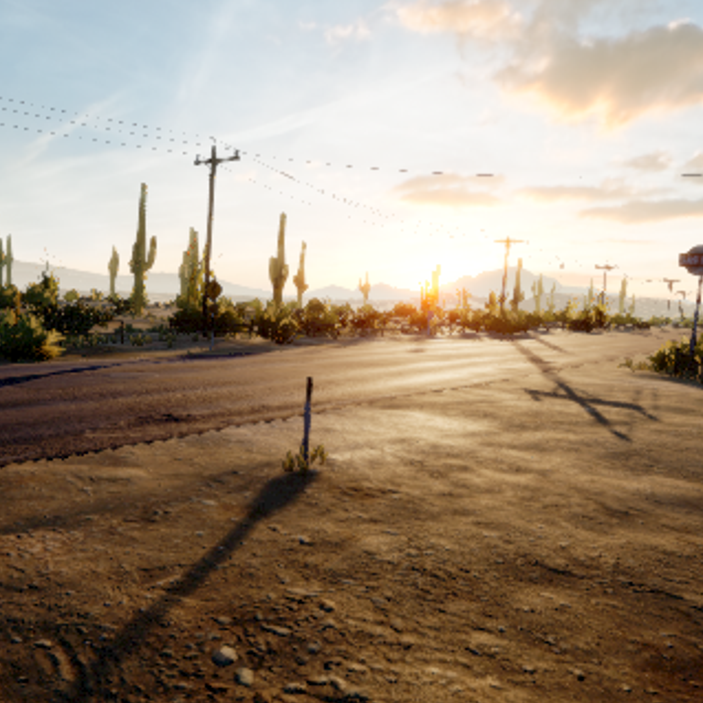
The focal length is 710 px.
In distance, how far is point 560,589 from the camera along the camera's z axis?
5.83 metres

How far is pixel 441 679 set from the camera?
13.4 ft

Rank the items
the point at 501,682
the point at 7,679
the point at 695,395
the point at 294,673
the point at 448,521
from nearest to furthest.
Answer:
the point at 7,679 → the point at 294,673 → the point at 501,682 → the point at 448,521 → the point at 695,395

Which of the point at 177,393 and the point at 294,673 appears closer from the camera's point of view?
the point at 294,673

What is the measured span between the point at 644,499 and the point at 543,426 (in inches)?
183

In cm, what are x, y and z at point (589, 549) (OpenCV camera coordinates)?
(210, 183, 675)

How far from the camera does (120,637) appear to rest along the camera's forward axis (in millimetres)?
3981

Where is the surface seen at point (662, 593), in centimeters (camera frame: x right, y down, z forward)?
(241, 195, 598)

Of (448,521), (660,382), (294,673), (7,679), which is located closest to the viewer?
(7,679)

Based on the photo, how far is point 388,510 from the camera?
7.27 m

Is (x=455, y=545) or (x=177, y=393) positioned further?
(x=177, y=393)

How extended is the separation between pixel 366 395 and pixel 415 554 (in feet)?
29.5

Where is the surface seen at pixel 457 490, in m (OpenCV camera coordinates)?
(1.17, 1.64, 8.38)

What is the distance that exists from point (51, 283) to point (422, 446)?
5023 centimetres

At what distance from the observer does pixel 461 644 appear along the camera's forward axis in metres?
4.61

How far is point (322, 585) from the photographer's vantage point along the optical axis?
5.20 metres

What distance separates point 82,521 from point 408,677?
3223mm

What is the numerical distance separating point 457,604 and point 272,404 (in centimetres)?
793

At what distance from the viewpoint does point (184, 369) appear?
17.7m

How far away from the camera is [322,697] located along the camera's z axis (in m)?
3.72

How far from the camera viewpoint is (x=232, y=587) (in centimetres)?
494

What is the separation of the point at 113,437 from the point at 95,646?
5.27 m

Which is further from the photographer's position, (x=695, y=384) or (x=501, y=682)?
(x=695, y=384)
